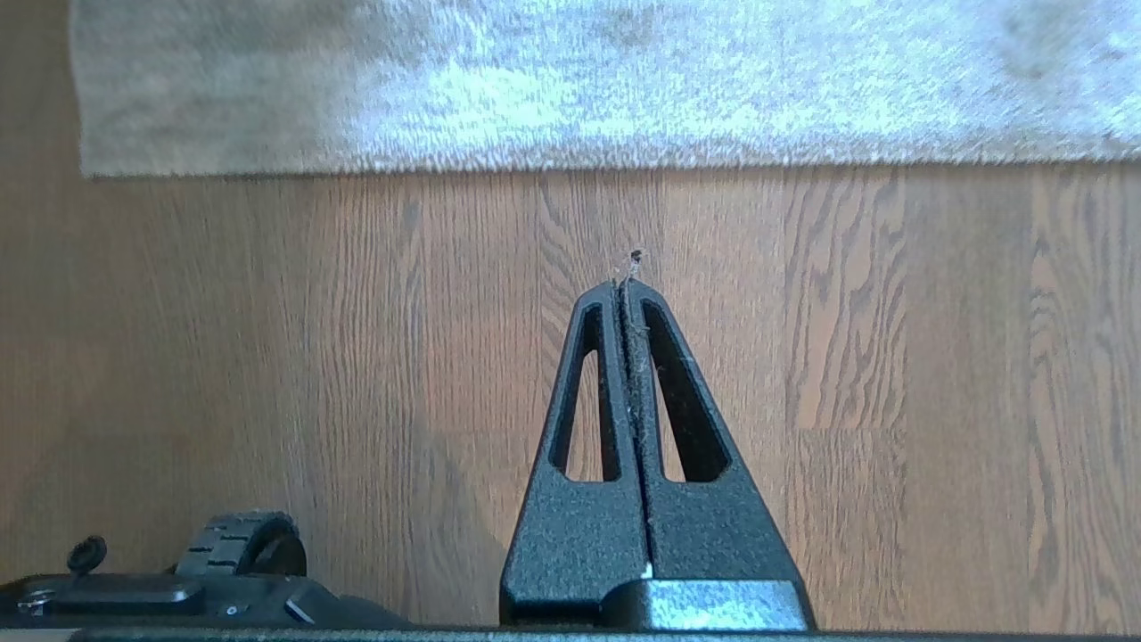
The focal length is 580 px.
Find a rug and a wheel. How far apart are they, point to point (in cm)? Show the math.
Rug: pixel (232, 86), depth ≈ 59.2 cm
Wheel: pixel (247, 542), depth ≈ 50.7 cm
Offset in the image plane ≈ 44.5 cm
Depth offset = 59.2 - 50.7 = 8.5 cm
Total distance = sqrt(offset in the image plane^2 + depth offset^2) = sqrt(44.5^2 + 8.5^2) = 45.3 cm
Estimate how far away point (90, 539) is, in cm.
45.1
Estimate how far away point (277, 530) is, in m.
0.556
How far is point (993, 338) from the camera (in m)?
0.586
